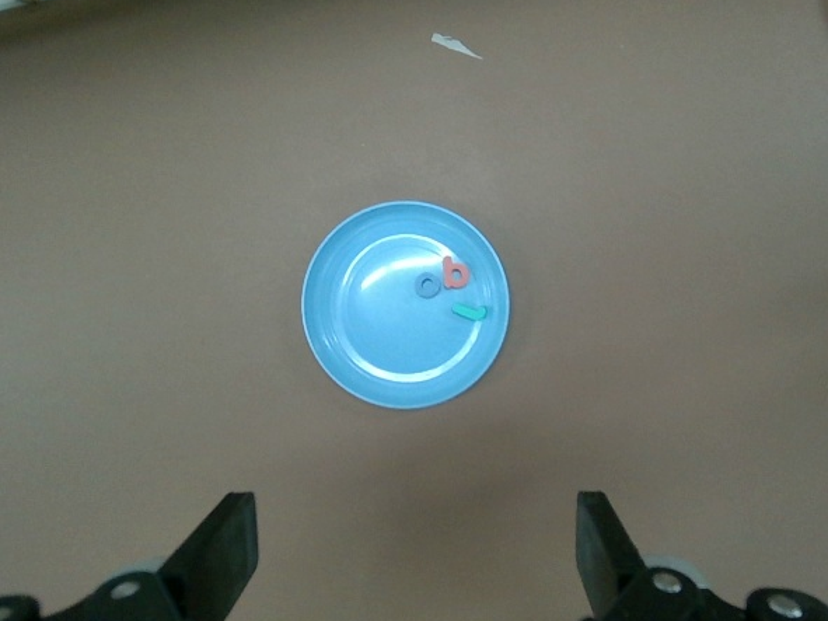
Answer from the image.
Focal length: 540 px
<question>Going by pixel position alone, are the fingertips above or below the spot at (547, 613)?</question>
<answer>above</answer>
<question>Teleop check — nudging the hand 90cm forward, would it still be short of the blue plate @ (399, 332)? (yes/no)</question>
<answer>no</answer>
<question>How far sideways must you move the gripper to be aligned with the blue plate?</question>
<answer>left by 4.2cm</answer>
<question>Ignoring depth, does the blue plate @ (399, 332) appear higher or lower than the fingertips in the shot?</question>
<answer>higher</answer>
